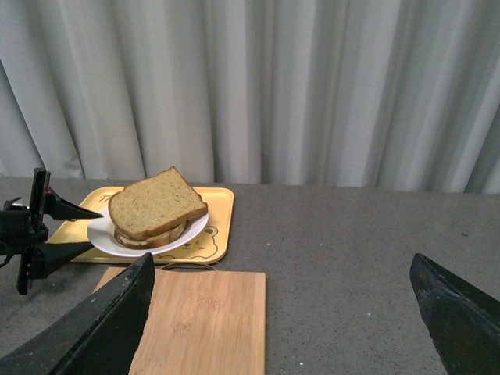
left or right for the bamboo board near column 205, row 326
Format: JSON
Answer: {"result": "left"}
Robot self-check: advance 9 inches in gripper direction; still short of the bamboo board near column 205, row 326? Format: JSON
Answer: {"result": false}
